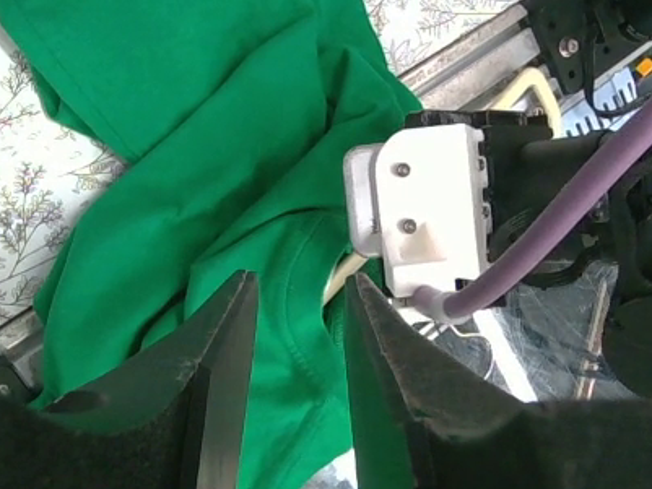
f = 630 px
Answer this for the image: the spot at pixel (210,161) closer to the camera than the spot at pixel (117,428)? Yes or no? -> no
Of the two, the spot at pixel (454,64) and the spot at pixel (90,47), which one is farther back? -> spot at pixel (454,64)
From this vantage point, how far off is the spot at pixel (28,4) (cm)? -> 29.8
